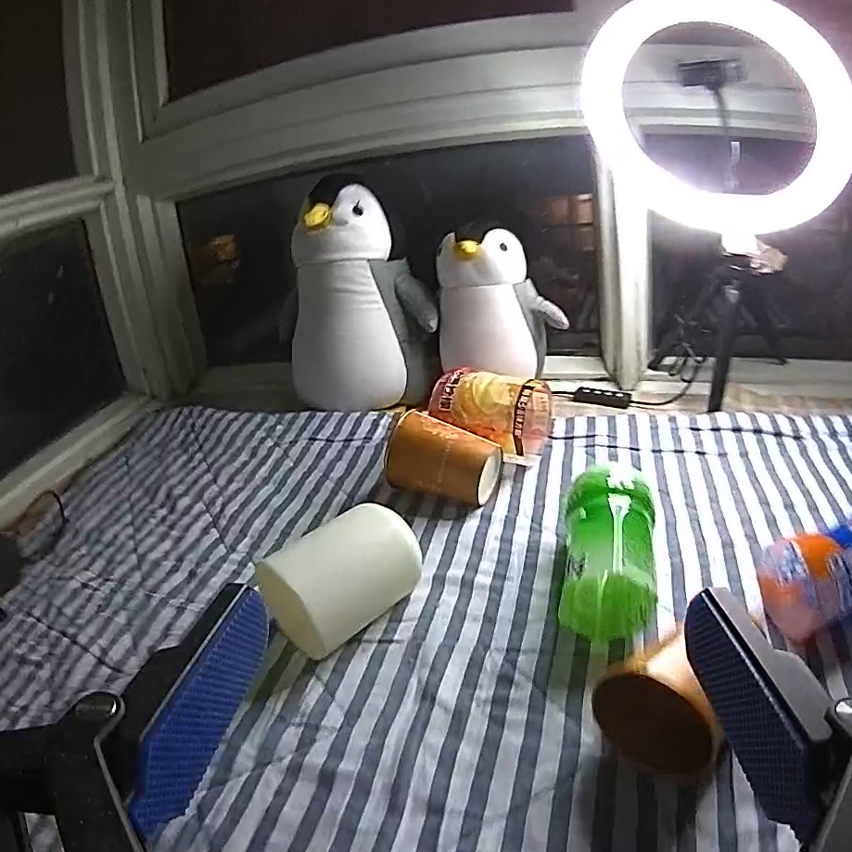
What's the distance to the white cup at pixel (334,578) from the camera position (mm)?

336

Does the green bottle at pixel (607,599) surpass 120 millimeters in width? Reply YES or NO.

NO

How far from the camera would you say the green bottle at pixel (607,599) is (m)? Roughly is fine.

0.32

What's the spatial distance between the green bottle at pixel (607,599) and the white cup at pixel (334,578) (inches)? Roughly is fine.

7

